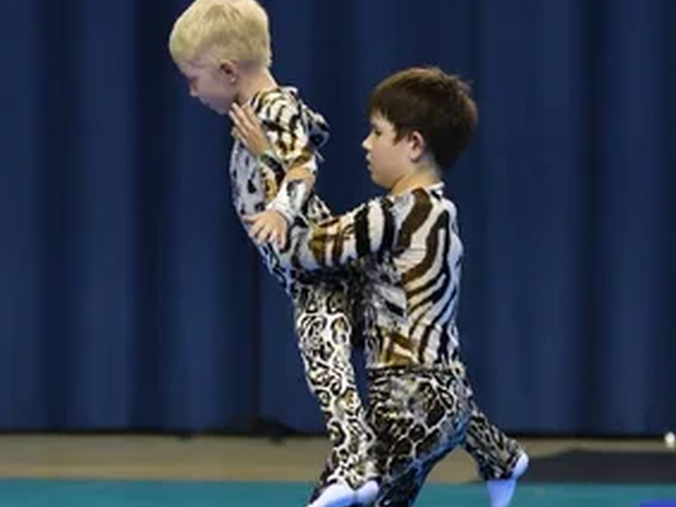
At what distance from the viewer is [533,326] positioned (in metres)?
23.8

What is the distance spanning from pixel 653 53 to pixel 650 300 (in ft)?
3.39

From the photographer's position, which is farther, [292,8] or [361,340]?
[292,8]

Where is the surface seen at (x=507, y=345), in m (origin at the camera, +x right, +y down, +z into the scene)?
(0.72, 0.39, 23.82)

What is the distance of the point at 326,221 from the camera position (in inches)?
384

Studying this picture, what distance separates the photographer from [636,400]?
23645 mm

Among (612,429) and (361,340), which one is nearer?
(361,340)

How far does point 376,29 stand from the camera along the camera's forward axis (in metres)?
23.9

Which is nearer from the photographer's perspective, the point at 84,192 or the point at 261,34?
the point at 261,34

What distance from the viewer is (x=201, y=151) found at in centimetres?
2433

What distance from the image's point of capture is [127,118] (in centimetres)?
2444

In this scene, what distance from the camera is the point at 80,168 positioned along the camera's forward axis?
80.5ft

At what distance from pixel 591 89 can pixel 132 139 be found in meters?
2.13

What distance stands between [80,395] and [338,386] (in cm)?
1532

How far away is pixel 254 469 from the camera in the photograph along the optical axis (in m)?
21.4

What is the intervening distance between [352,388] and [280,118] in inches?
20.2

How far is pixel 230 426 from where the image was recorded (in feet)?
80.5

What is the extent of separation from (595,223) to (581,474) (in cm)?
312

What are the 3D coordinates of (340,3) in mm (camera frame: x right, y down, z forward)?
(10, -1064, 23986)

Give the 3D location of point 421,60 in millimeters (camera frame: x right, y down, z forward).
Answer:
(353, -811, 23750)

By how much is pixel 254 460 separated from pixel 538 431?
2.07m
